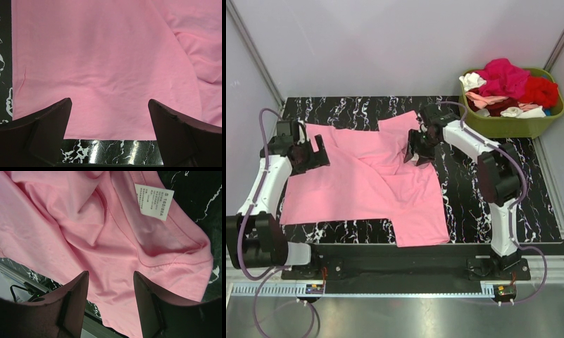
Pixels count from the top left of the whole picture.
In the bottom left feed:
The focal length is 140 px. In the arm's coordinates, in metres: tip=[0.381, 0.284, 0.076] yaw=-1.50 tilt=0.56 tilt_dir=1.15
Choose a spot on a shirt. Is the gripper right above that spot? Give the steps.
Shirt: pixel (114, 258)
Going straight down, the gripper lands at: (132, 246)
Error right in the image ≈ -0.029 m
Error up in the image ≈ -0.030 m
Image right, in the arm's axes = (cos(yaw), sin(yaw)) = (cos(-1.50), sin(-1.50)) = (0.071, -0.997)
Image up, in the arm's axes = (-sin(yaw), cos(yaw)) = (0.997, 0.071)
Move = error right × image right + error up × image up = -0.029 × (0.071, -0.997) + (-0.030) × (0.997, 0.071) = (-0.032, 0.027) m
Target = tip + move = (0.381, 0.284) + (-0.032, 0.027) = (0.349, 0.311) m
Distance to move = √((-0.032)² + 0.027²) = 0.042 m
Lined up (within 0.02 m)? 0.042 ≥ 0.02, so no
